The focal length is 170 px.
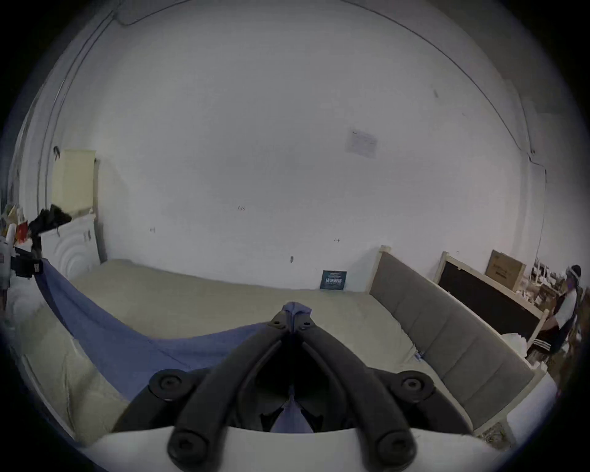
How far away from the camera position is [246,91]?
2.577ft

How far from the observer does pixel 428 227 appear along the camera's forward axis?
1.157m

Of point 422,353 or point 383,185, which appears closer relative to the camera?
point 422,353

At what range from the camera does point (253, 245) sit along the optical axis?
1046mm

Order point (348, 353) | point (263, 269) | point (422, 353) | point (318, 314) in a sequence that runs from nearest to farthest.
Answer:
point (348, 353) → point (422, 353) → point (318, 314) → point (263, 269)

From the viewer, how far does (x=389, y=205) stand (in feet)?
3.523

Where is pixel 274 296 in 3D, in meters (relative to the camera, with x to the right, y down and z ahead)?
(-0.122, 0.353, 0.982)

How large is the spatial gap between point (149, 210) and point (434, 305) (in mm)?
1693

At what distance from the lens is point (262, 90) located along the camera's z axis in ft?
2.608

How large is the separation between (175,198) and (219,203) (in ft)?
0.999

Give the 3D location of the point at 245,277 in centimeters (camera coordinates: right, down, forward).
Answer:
(-32.3, 26.6, 109.0)

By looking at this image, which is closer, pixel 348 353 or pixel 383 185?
pixel 348 353

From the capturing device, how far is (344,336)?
27.49 inches

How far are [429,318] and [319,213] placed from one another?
82.4 cm

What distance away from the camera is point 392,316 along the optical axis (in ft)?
2.632

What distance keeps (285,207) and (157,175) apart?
0.870 meters

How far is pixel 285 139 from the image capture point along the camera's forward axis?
902 millimetres

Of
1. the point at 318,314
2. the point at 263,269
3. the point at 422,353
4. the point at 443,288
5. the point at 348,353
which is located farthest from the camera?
the point at 443,288

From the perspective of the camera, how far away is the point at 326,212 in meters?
1.043

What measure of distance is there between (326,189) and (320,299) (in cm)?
66.3

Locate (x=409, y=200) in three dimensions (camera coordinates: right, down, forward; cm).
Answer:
(83.3, -25.9, 108.1)

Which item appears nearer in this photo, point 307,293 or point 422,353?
point 422,353

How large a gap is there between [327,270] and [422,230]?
854 millimetres
